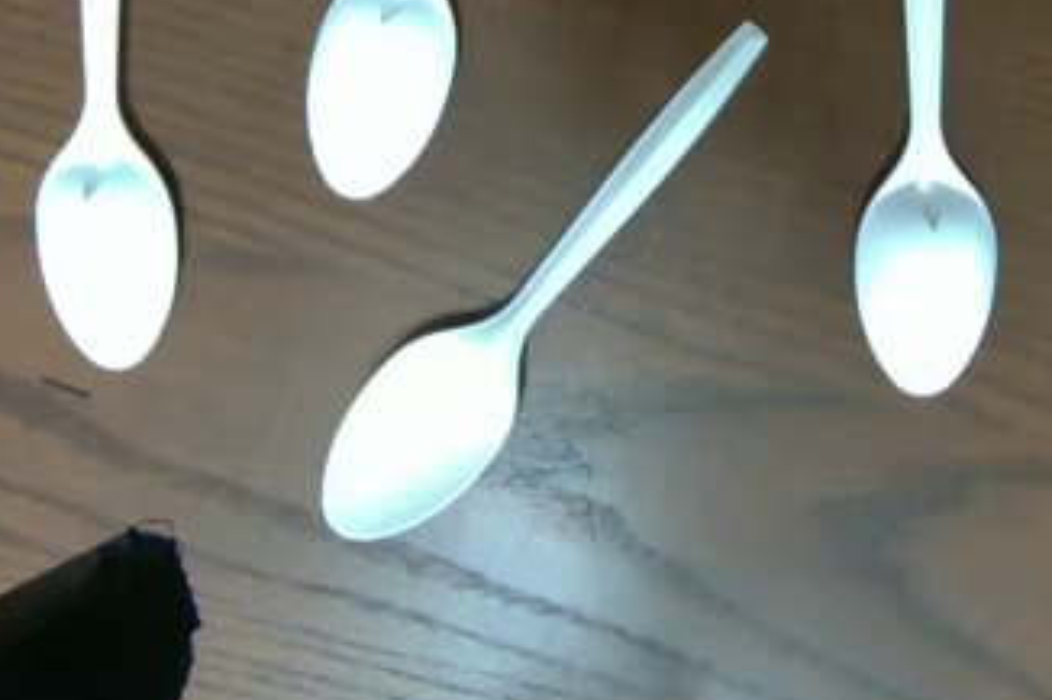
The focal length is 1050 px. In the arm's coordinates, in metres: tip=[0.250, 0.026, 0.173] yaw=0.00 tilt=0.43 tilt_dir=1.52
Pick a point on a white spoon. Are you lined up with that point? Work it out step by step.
White spoon: at (101, 204)
Where the gripper would land: (652, 326)
Offset right in the image ~ -0.145 m
Offset up in the image ~ 0.032 m
Image right, in the arm's axes = (cos(yaw), sin(yaw)) = (cos(0.00), sin(0.00)) = (1.000, 0.000)
Image up, in the arm's axes = (-sin(yaw), cos(yaw)) = (0.000, 1.000)
Move = offset right * image right + offset up * image up = -0.145 * (1.000, 0.000) + 0.032 * (0.000, 1.000) = (-0.145, 0.032) m
Target = tip + move = (0.250, 0.026) + (-0.145, 0.032) = (0.105, 0.058) m
Length of the move = sqrt((-0.145)**2 + 0.032**2) = 0.148 m
Lined up (within 0.02 m)? 0.148 >= 0.02, so no
